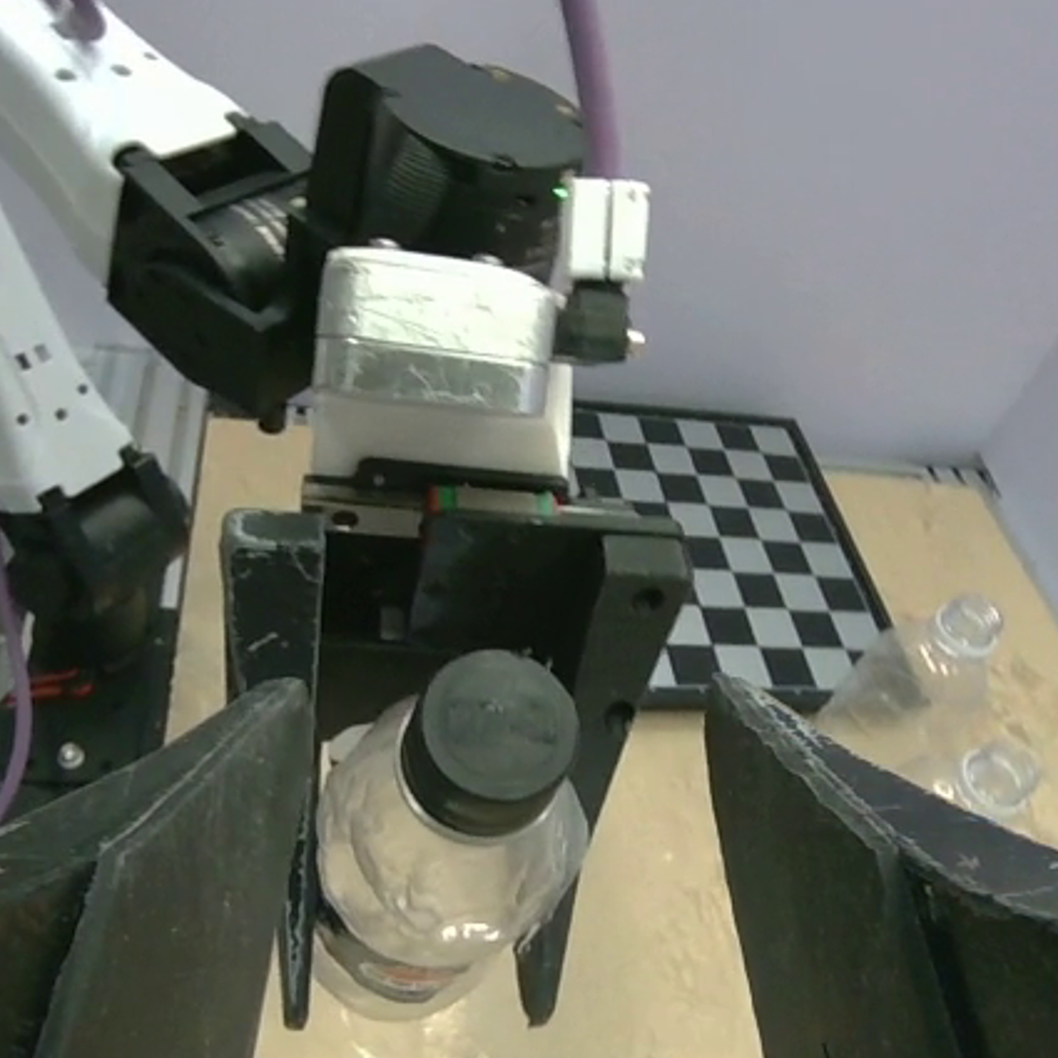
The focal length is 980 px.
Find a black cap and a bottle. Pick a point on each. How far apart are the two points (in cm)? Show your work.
Black cap: at (496, 728), depth ≈ 17.2 cm
Bottle: at (451, 825), depth ≈ 17.8 cm
Difference in the image plane ≈ 2.0 cm
Depth difference = 17.8 - 17.2 = 0.6 cm
Total distance = √(difference in the image plane² + depth difference²) = √(2.0² + 0.6²) = 2.1 cm
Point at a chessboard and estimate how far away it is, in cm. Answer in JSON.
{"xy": [782, 608], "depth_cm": 73.0}
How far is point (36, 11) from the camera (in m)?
0.315
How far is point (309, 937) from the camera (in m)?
0.229
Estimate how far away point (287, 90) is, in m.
0.635
